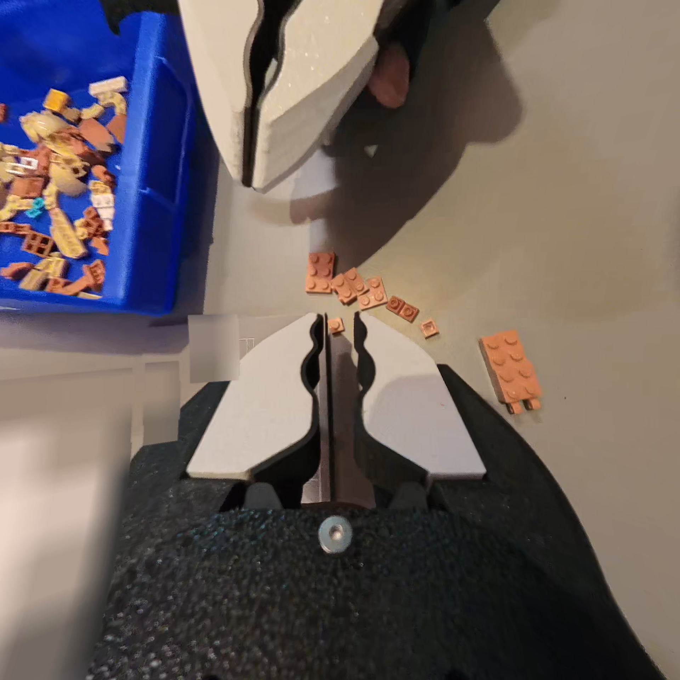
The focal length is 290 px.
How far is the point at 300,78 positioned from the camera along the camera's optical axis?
0.084 meters

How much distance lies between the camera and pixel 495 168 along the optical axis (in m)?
0.157

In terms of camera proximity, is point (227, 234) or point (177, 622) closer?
point (177, 622)

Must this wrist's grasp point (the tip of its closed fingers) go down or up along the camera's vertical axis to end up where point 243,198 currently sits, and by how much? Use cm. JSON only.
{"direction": "up", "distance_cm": 8.4}

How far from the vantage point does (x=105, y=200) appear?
198mm

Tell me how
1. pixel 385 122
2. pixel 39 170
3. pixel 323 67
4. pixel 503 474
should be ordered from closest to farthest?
pixel 503 474 < pixel 323 67 < pixel 385 122 < pixel 39 170

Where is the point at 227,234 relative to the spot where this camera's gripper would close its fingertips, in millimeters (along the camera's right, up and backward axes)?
(-74, 59, -47)

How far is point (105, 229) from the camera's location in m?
0.201

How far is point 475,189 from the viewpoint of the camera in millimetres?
159

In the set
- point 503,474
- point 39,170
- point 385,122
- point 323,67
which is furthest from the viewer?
point 39,170

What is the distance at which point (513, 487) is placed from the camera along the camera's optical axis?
60mm

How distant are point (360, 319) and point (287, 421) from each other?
2.28 inches

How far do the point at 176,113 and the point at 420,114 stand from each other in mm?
144

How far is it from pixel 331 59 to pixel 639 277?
164 mm

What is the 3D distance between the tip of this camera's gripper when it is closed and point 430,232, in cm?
7.4

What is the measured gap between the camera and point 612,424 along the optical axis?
0.133 meters

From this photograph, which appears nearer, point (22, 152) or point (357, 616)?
point (357, 616)

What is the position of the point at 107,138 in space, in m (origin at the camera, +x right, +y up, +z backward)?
(-0.175, 0.152, -0.215)

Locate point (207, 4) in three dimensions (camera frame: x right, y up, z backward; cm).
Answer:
(-3.7, 9.4, -8.0)

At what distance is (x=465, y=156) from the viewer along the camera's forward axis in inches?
6.37

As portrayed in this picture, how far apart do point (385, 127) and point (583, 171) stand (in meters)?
0.110

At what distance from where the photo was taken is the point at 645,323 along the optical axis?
134 millimetres

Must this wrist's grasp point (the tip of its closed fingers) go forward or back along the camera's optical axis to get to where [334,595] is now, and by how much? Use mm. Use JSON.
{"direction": "back", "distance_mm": 100}

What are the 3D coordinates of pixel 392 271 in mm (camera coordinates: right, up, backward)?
(30, 40, -164)

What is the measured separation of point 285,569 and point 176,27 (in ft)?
0.858

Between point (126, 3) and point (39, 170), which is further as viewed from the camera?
point (39, 170)

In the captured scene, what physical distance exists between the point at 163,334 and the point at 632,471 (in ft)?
0.870
